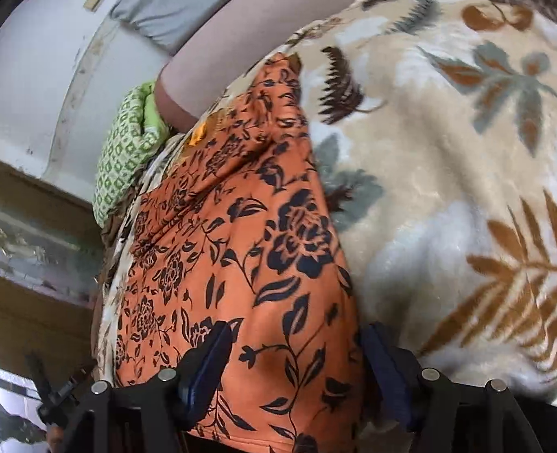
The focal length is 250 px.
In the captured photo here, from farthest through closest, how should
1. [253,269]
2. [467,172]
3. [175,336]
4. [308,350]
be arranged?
[175,336], [253,269], [308,350], [467,172]

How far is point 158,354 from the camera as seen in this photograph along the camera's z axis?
0.274m

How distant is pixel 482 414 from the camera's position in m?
0.041

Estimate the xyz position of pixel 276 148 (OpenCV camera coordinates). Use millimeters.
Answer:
(-3, -83, 256)

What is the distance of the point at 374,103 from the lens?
19.8 centimetres

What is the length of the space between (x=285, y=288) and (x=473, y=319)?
0.120 m

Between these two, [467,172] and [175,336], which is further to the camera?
[175,336]

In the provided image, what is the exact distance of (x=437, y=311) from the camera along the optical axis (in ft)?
0.346

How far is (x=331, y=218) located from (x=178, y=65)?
0.730 m

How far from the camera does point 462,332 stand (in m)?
0.090

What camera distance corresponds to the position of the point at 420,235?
0.129 meters

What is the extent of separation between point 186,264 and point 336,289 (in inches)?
8.07

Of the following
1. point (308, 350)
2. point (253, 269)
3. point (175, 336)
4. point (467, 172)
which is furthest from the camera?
point (175, 336)

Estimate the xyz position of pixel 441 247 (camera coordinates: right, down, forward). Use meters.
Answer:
(0.089, 0.009, 0.116)

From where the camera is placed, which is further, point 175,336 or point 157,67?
point 157,67

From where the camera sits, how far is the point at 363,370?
0.118 metres

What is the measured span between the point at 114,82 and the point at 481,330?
1.249 meters

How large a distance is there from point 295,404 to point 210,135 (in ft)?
1.489

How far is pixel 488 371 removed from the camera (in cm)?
7.3

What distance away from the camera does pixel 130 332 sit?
364 millimetres

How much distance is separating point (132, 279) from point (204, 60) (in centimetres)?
58.9

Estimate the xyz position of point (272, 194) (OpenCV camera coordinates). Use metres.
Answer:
(-0.005, -0.028, 0.218)
